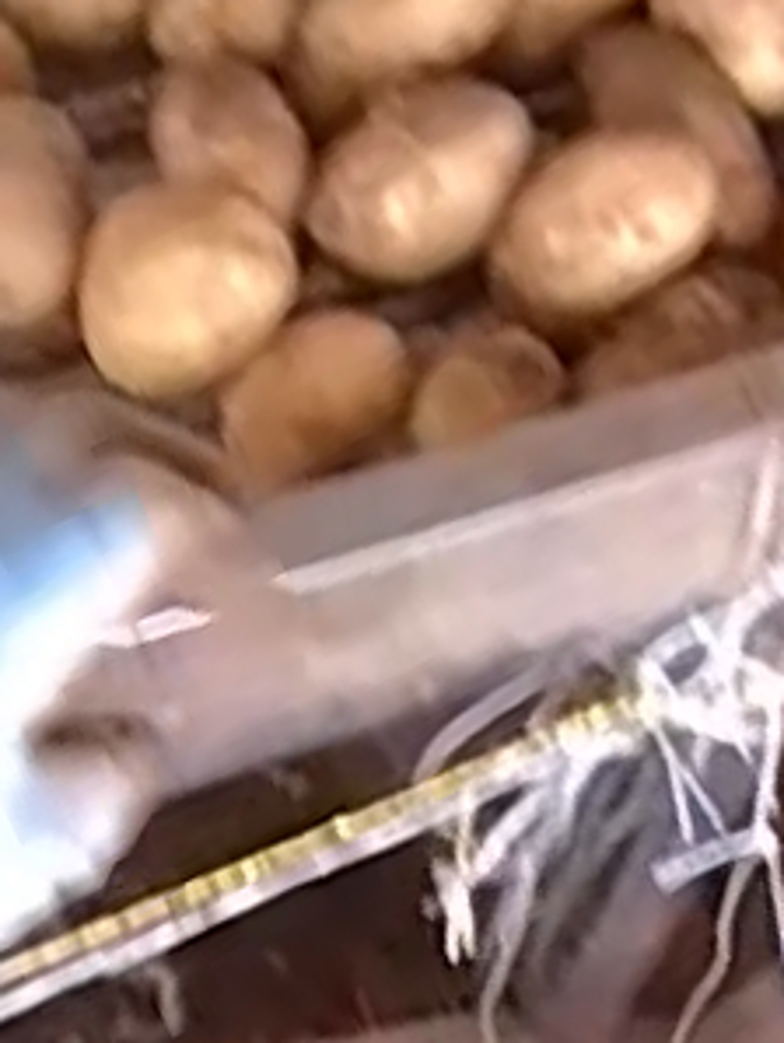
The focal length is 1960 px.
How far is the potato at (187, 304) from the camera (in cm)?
54.7
